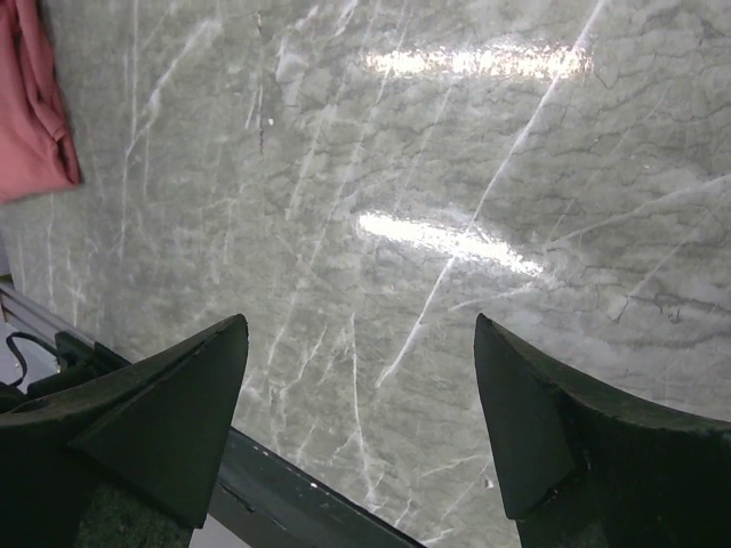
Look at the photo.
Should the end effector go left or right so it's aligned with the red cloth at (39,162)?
The red cloth at (39,162)? left.
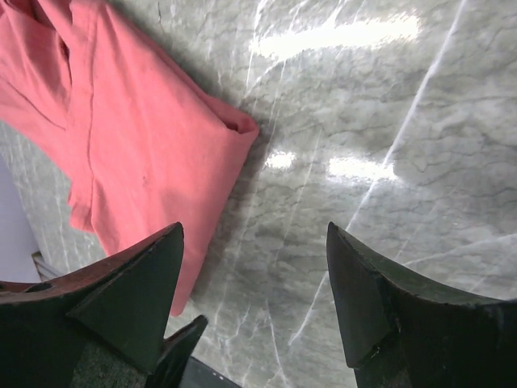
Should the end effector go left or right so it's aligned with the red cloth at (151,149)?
The red cloth at (151,149)? left.
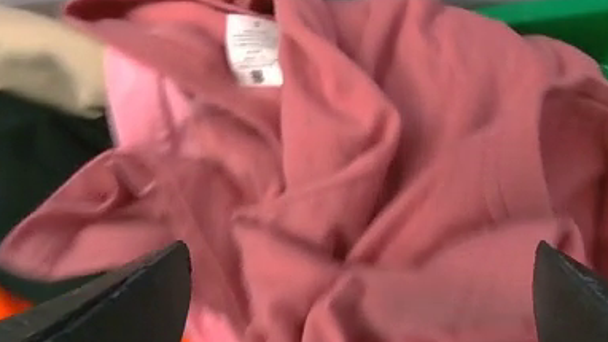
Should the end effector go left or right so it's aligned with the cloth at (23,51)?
The cloth at (23,51)? left.
